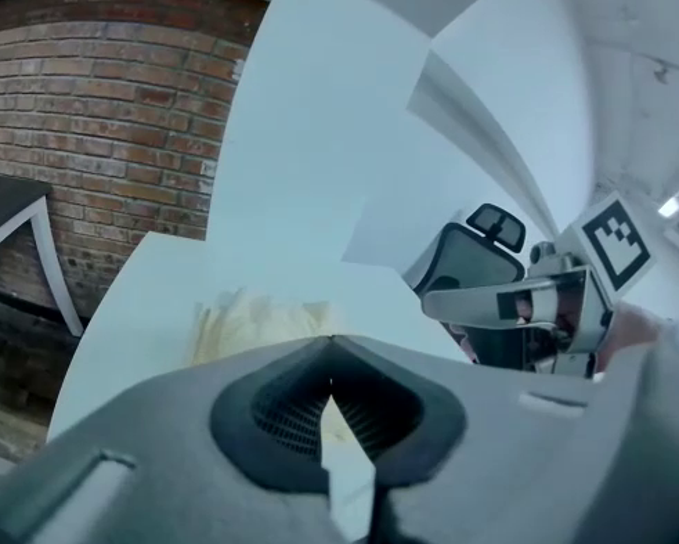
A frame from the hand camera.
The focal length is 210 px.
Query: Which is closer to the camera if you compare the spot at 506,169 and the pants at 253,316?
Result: pants at 253,316
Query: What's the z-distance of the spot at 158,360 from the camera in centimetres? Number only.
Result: 23.2
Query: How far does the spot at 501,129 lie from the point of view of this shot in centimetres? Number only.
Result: 65.6
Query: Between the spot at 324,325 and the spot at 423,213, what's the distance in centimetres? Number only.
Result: 82.3
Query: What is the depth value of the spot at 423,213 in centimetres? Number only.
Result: 97.9
